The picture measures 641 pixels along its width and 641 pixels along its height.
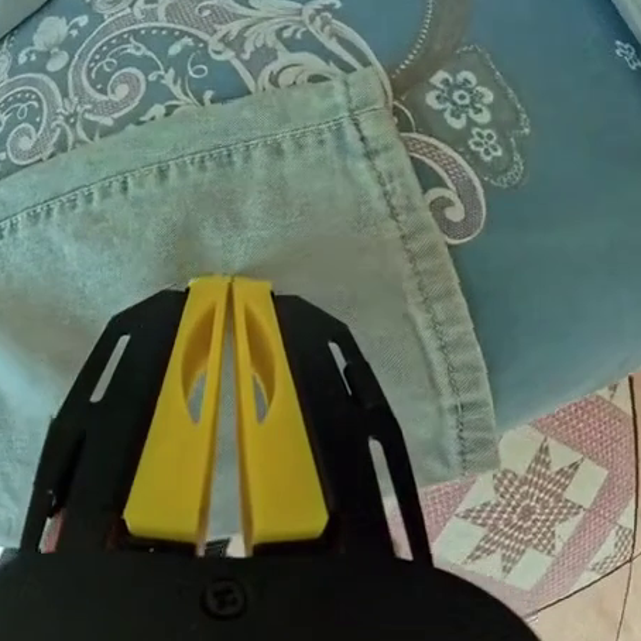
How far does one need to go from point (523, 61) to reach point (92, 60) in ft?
0.889

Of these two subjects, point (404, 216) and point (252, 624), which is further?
point (404, 216)

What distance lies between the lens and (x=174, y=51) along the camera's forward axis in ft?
0.632

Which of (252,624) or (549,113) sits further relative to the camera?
(549,113)

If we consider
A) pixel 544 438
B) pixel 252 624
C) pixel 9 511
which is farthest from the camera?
pixel 544 438

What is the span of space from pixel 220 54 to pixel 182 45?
0.089 ft

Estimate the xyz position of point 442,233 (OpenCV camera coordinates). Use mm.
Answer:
(61, -41, 190)

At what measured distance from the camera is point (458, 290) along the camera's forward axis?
0.187 m

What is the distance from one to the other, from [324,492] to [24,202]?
23.9cm

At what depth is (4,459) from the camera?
0.181 metres

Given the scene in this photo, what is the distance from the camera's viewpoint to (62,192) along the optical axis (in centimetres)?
18.9

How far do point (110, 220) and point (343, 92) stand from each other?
14.4 cm

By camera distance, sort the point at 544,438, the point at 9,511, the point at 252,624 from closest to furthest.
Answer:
the point at 252,624 < the point at 9,511 < the point at 544,438

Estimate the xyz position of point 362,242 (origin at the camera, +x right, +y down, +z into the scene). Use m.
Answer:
(0.020, -0.037, 0.187)

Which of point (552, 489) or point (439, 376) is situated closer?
point (439, 376)

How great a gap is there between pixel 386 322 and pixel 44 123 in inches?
9.44

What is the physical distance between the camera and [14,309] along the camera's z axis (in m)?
0.186

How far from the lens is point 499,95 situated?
194 mm

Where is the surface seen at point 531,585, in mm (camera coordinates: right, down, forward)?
(512, 592, 743)

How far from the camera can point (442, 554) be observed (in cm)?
73.5

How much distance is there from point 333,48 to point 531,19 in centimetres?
13.8

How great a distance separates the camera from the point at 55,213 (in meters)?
0.188

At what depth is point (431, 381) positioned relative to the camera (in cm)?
18.6
